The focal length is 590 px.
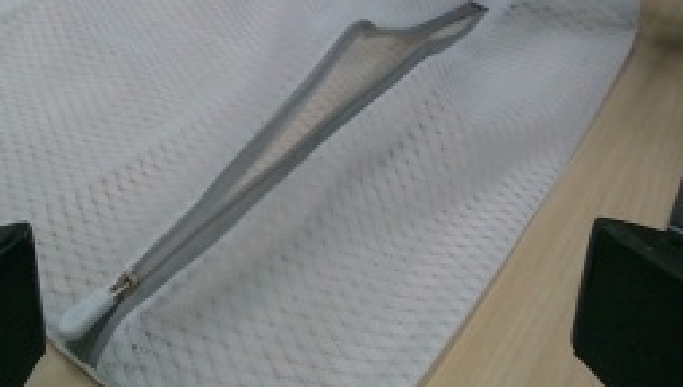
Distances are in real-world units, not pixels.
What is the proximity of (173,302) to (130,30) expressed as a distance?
203 millimetres

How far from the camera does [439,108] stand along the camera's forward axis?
0.32 metres

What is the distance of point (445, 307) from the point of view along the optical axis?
224 mm

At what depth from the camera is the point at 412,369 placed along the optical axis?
20.2 centimetres

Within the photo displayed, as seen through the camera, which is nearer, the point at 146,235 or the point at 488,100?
the point at 146,235

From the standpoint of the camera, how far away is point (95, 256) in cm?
21.0

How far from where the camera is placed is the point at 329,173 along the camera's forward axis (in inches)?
10.42

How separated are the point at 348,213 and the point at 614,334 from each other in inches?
6.36

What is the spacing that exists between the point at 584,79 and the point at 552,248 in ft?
0.47

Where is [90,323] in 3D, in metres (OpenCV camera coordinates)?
(-0.085, 0.045, 0.188)

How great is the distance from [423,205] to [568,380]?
0.09 metres

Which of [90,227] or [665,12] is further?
[665,12]

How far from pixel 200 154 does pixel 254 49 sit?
101mm

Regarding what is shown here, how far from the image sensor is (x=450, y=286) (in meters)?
0.23

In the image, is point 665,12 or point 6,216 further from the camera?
point 665,12

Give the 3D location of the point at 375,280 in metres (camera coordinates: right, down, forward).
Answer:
(0.012, 0.034, 0.229)

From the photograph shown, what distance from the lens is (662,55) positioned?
392 mm

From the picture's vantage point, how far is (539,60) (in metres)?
0.37

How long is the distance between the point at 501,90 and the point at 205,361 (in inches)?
8.98

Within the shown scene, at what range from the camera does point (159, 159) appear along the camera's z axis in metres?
0.26

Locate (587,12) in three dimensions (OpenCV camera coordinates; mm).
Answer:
(160, -120, 418)

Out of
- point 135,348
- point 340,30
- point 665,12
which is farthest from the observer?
point 665,12

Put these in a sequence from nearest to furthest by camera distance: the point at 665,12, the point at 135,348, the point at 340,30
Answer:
1. the point at 135,348
2. the point at 340,30
3. the point at 665,12
